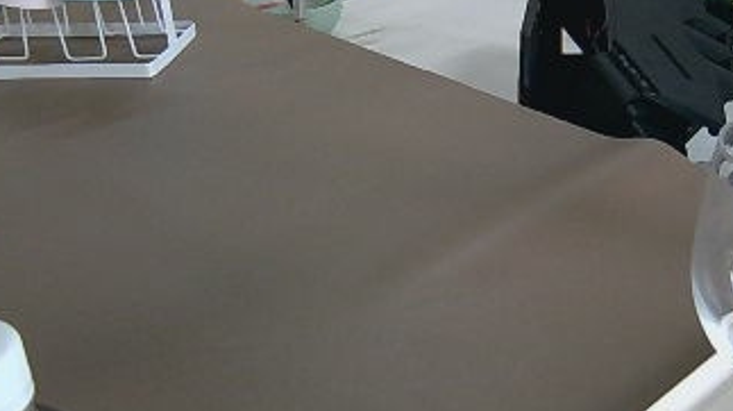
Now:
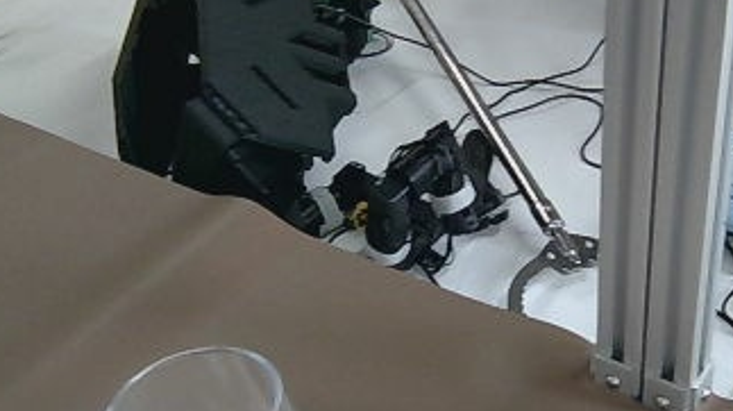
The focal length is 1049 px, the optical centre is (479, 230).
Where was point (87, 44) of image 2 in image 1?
[450, 42]
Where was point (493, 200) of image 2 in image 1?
out of view
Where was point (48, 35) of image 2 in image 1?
[418, 30]
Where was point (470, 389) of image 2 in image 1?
out of view
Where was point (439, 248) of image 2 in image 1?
out of view
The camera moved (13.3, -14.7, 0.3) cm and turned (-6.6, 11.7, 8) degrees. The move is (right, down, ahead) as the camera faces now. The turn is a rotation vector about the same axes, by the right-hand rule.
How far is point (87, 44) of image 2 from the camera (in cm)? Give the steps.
In image 1: (450, 42)
Lens distortion: small
Without the rotation = (450, 42) rotated by (6.6, -11.7, -8) degrees = (191, -72)
Disparity in y = -72 - 44 = -116 px
Pixels from centre = -72 - 230 = -302 px
Depth = (focal length * move down - pixels from centre * move ahead) / disparity = (1049 * (-14.7) - (-302) * 0.3) / (-116) = (-15420.3 - (-90.6)) / (-116) = -15329.7 / (-116) = 132.2 cm
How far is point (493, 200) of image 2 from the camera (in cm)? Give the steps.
In image 1: out of view, so can't triangulate
Estimated depth: about 93.7 cm
